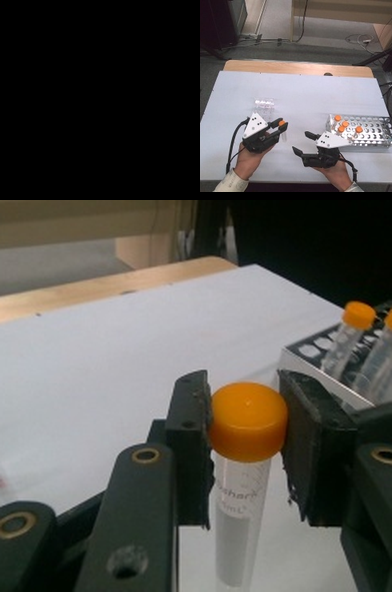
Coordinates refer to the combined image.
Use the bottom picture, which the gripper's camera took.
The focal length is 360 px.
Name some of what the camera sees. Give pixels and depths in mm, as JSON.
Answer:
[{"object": "orange cap", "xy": [249, 421], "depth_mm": 90}]

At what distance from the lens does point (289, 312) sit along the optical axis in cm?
52.0

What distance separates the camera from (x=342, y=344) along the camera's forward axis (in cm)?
26.8

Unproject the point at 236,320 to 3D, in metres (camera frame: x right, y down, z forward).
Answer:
(0.055, -0.103, 0.480)

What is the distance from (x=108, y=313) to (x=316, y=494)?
0.413 metres

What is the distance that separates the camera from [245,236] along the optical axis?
147.3cm

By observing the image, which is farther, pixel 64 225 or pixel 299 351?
pixel 64 225

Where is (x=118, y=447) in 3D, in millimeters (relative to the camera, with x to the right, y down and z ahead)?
(-63, 42, 292)

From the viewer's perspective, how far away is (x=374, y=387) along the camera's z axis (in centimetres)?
27.2

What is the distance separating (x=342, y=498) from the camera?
0.080 m

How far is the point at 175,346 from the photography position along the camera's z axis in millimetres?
414

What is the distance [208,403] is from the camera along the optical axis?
9.4 centimetres

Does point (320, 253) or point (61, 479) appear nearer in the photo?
point (61, 479)

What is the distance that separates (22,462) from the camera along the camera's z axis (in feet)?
0.886

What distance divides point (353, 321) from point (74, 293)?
405 millimetres

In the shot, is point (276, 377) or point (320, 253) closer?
point (276, 377)

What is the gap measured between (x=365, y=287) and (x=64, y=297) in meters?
0.921

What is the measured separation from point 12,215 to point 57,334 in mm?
1258
